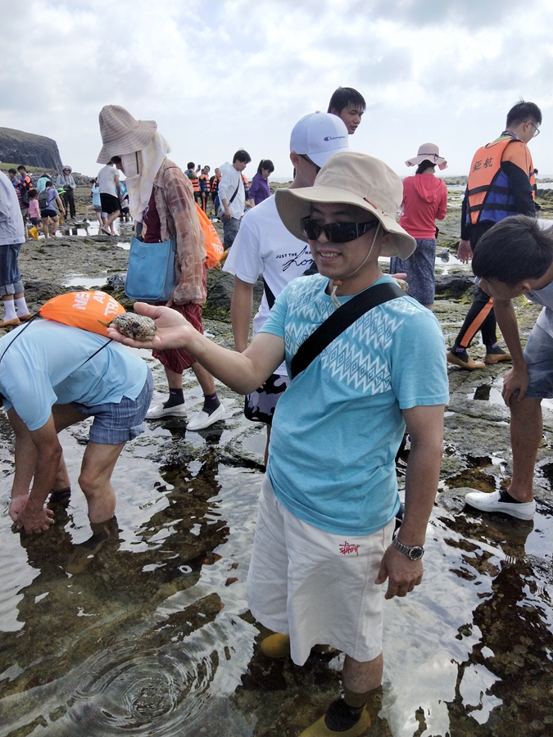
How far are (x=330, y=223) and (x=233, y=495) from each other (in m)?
2.31

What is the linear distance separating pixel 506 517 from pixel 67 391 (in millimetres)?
2599

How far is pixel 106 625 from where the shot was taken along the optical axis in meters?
2.52

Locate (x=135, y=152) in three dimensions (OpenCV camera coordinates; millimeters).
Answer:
(-1001, -1533, 3857)

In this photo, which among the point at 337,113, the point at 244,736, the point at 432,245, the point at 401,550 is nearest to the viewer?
the point at 401,550

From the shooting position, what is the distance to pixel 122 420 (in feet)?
9.57

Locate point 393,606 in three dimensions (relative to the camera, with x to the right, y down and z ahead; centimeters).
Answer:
(57, 115, 263)

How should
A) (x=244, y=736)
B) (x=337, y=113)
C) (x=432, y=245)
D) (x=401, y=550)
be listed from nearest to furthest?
(x=401, y=550) < (x=244, y=736) < (x=337, y=113) < (x=432, y=245)

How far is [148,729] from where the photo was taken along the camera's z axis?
80.4 inches

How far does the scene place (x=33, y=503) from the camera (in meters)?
2.77

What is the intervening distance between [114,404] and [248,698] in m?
1.54

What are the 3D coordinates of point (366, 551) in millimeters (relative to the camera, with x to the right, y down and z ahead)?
(288, 586, 1737)

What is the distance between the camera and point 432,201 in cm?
562

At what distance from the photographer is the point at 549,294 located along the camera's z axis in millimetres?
2691

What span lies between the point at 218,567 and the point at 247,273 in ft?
5.20

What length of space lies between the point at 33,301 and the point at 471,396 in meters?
7.07

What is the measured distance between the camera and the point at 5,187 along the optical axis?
21.0 ft

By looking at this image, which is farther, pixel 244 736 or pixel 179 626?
pixel 179 626

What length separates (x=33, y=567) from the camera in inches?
114

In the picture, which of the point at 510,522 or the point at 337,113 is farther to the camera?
the point at 337,113

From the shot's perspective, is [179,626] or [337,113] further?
[337,113]

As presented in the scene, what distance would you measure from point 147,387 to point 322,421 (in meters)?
1.66

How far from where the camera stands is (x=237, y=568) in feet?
9.46
